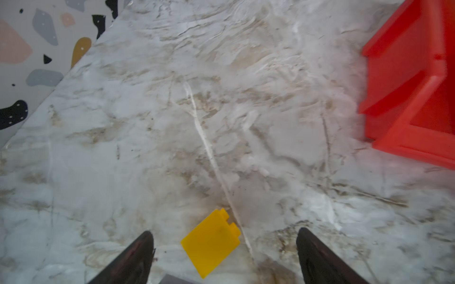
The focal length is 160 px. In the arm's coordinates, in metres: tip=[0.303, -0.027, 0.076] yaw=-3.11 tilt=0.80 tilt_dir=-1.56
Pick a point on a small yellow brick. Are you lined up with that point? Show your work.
Small yellow brick: at (210, 241)
Going straight down, the gripper lands at: (222, 233)
Error right in the image: about -0.009 m
Error up in the image: about -0.006 m
Image right, in the arm's axes = (cos(yaw), sin(yaw)) = (cos(-3.11), sin(-3.11)) = (-1.000, -0.032)
Image up, in the arm's axes = (-sin(yaw), cos(yaw)) = (0.032, -1.000)
Move = error right * image right + error up * image up = -0.009 * (-1.000, -0.032) + (-0.006) * (0.032, -1.000) = (0.009, 0.006) m
Goal = tip + move = (0.303, -0.027) + (0.009, 0.006) = (0.312, -0.021) m
Length of the move = sqrt(0.009^2 + 0.006^2) = 0.011 m
Lined up (within 0.02 m)? 0.011 < 0.02, so yes
